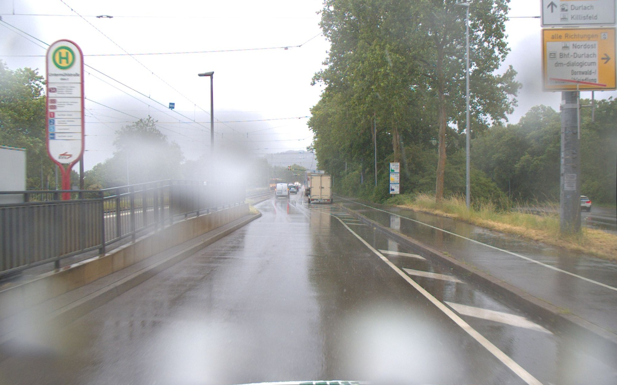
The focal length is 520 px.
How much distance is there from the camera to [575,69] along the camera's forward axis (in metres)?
13.7

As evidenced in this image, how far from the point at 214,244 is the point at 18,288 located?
7.98m

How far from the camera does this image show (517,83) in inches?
564

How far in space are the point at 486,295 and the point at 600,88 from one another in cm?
904

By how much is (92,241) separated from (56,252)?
3.50 ft

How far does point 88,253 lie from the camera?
7918 mm

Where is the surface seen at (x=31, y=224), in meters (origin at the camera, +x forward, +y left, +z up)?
(6.01, 3.27, -0.39)

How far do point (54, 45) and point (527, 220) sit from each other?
15897mm

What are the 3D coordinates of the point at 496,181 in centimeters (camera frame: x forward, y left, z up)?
(4527, -1595, 68)

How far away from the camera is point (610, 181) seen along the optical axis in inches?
2203

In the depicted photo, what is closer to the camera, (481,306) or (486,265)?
(481,306)

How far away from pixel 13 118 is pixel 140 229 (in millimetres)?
46868

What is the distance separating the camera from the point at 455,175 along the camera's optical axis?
38723mm

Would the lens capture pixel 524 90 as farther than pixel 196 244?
Yes

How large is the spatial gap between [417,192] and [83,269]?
32.8 meters

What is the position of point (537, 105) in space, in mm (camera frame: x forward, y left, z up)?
(14229, -6128, 2193)

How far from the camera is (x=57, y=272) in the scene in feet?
20.8

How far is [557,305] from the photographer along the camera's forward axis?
6350mm

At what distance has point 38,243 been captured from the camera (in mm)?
6192

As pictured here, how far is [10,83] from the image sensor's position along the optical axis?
4914 cm

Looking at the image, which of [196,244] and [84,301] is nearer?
[84,301]

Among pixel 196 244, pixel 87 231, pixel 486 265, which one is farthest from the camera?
pixel 196 244

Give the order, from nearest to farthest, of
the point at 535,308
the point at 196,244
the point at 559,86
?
1. the point at 535,308
2. the point at 196,244
3. the point at 559,86
